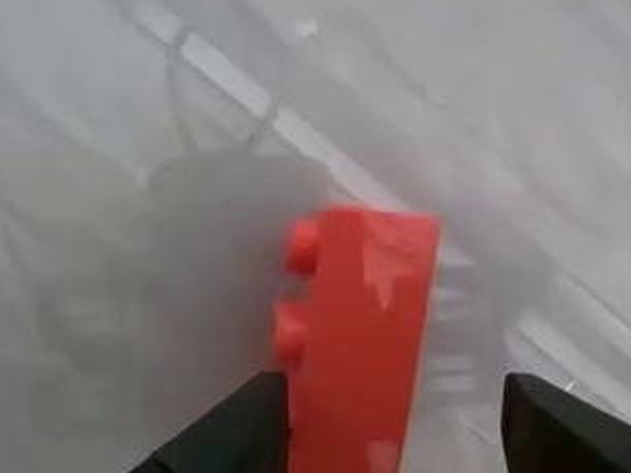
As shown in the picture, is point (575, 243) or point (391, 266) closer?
point (391, 266)

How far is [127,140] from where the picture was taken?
14.0cm

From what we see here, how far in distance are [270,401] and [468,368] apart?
0.072m

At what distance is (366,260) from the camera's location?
0.107 meters

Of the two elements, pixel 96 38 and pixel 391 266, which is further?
pixel 96 38

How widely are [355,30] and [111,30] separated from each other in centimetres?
5.0

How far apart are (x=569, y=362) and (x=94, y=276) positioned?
10.5cm

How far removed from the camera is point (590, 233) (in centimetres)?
14.9

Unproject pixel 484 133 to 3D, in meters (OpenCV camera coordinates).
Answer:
(0.036, -0.022, 0.146)

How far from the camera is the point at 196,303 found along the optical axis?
142mm

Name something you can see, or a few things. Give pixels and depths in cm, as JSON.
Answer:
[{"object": "red-orange block", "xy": [362, 380], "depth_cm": 10.6}]

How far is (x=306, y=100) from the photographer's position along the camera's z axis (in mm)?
143

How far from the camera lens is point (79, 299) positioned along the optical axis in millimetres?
140

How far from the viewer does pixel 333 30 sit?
0.469ft

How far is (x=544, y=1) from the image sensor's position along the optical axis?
0.147 meters

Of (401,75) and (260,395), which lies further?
(401,75)

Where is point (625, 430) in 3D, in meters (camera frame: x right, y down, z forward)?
(0.038, 0.024, 0.080)
